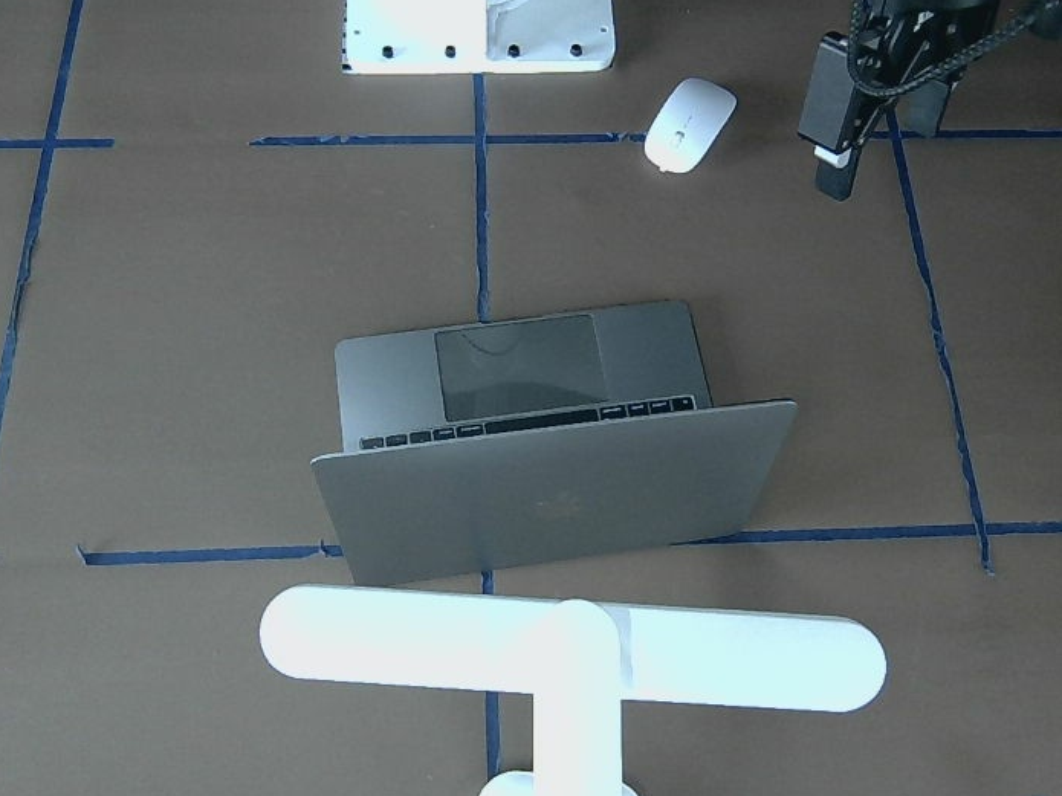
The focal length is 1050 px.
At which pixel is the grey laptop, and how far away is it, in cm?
(494, 448), 65.3 cm
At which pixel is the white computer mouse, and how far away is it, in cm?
(689, 121), 98.6 cm
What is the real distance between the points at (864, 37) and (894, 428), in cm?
42.6
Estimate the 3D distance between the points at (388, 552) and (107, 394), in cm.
30.3
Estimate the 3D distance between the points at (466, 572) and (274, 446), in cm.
19.1
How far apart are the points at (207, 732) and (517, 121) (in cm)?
60.8
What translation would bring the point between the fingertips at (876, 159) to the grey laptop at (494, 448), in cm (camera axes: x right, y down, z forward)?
-23.2, 17.5, 1.5
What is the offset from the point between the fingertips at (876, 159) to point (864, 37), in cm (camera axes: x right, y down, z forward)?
-3.6, -3.8, -9.9
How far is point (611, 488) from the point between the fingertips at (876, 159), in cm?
26.9
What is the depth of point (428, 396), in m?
0.878
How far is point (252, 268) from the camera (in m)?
0.929
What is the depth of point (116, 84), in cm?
100.7
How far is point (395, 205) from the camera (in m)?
0.964
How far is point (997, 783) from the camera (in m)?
0.778
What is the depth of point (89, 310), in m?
0.908
